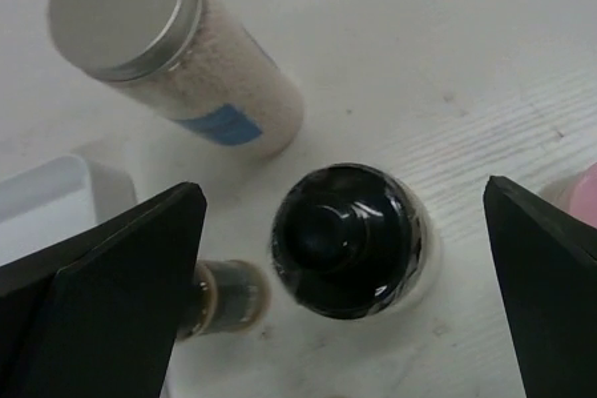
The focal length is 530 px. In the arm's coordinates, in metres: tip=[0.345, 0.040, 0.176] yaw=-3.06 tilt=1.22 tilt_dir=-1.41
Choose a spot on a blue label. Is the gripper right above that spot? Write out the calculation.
Blue label: at (229, 127)
Going straight down, the gripper lands at: (363, 209)
Offset right in the picture ~ -0.081 m
Offset up in the picture ~ 0.055 m
Picture right, in the arm's axes = (cos(yaw), sin(yaw)) = (cos(-3.06), sin(-3.06)) = (-0.997, -0.082)
Picture up, in the arm's axes = (-sin(yaw), cos(yaw)) = (0.082, -0.997)
Move = offset right * picture right + offset up * picture up = -0.081 * (-0.997, -0.082) + 0.055 * (0.082, -0.997) = (0.085, -0.048) m
New position = tip + move = (0.345, 0.040) + (0.085, -0.048) = (0.430, -0.008) m
Length of the move = sqrt(0.085**2 + (-0.048)**2) = 0.098 m
Lined up (within 0.02 m)? 0.098 >= 0.02, so no
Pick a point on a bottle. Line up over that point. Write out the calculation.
Bottle: at (355, 245)
Going straight down, the gripper lands at: (363, 209)
Offset right in the picture ~ -0.002 m
Offset up in the picture ~ -0.013 m
Picture right, in the arm's axes = (cos(yaw), sin(yaw)) = (cos(-3.06), sin(-3.06)) = (-0.997, -0.082)
Picture up, in the arm's axes = (-sin(yaw), cos(yaw)) = (0.082, -0.997)
Move = offset right * picture right + offset up * picture up = -0.002 * (-0.997, -0.082) + (-0.013) * (0.082, -0.997) = (0.001, 0.013) m
New position = tip + move = (0.345, 0.040) + (0.001, 0.013) = (0.346, 0.053) m
Length of the move = sqrt(0.001**2 + 0.013**2) = 0.013 m
Already lined up (within 0.02 m)? 0.013 < 0.02, so yes
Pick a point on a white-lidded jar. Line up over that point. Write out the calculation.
White-lidded jar: at (134, 19)
Going straight down, the gripper lands at: (363, 209)
Offset right in the picture ~ -0.080 m
Offset up in the picture ~ 0.069 m
Picture right, in the arm's axes = (cos(yaw), sin(yaw)) = (cos(-3.06), sin(-3.06)) = (-0.997, -0.082)
Picture up, in the arm's axes = (-sin(yaw), cos(yaw)) = (0.082, -0.997)
Move = offset right * picture right + offset up * picture up = -0.080 * (-0.997, -0.082) + 0.069 * (0.082, -0.997) = (0.085, -0.062) m
New position = tip + move = (0.345, 0.040) + (0.085, -0.062) = (0.430, -0.022) m
Length of the move = sqrt(0.085**2 + (-0.062)**2) = 0.105 m
Already lined up (within 0.02 m)? 0.105 >= 0.02, so no
